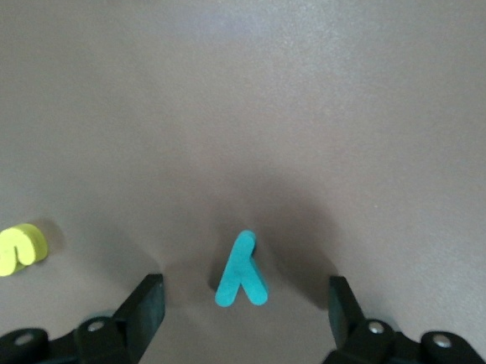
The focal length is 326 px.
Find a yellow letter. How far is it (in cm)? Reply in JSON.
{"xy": [22, 248], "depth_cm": 13.9}
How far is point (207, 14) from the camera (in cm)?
13.9
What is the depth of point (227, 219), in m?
0.15
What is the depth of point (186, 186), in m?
0.15
